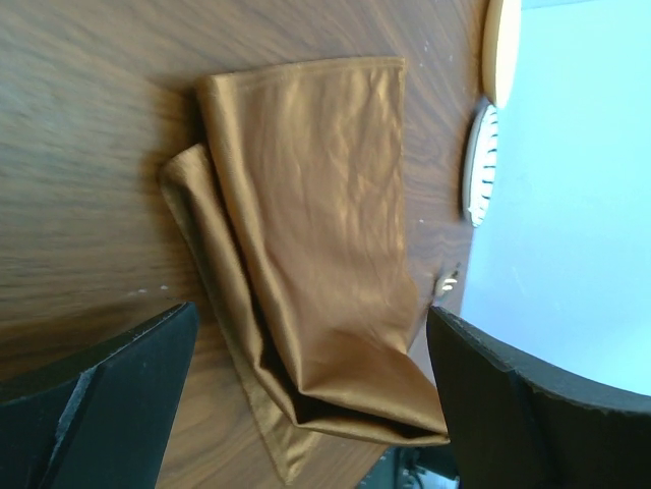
farther target (the spot at pixel <221, 347>, the spot at pixel <567, 429>): the spot at pixel <221, 347>
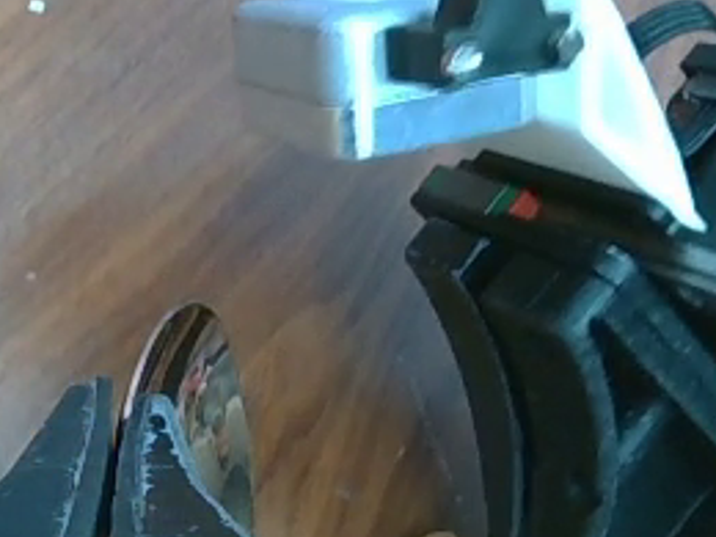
farther target (the spot at pixel <216, 81>, the spot at pixel <524, 141>): the spot at pixel <216, 81>
